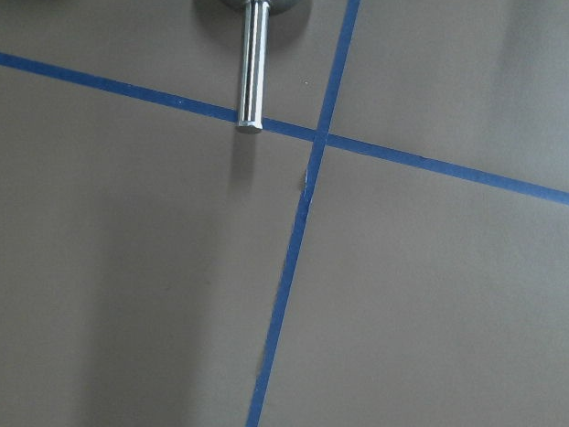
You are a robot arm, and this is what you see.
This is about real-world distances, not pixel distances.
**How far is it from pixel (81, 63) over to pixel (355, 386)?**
34.6 centimetres

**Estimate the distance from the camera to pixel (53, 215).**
34.0 centimetres

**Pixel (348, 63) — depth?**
35.2 centimetres

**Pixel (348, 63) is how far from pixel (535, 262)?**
23.3 centimetres

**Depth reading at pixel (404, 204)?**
35.5 centimetres

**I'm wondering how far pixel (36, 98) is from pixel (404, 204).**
31.2 centimetres

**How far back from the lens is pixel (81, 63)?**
34.1 centimetres

